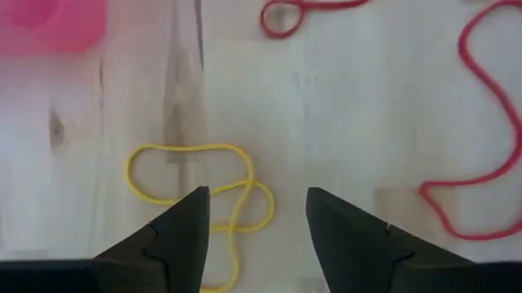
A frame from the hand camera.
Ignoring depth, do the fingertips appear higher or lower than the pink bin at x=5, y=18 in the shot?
lower
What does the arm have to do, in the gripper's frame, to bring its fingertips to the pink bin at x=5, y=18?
left 0.141 meters, then up 0.069 meters, then forward 0.086 meters
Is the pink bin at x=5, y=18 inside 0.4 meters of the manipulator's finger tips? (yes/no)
yes
